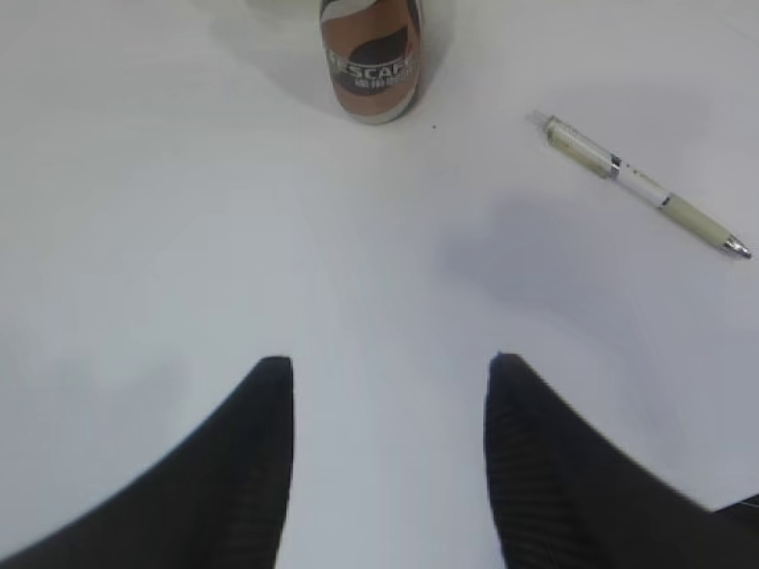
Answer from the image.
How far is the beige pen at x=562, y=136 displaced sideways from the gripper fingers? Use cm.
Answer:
11 centimetres to the right
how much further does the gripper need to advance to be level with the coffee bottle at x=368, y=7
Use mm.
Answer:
~235 millimetres
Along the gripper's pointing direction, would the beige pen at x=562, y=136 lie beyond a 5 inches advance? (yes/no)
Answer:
yes
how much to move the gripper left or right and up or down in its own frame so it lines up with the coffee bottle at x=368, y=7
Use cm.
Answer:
1 centimetre to the left and 6 centimetres up
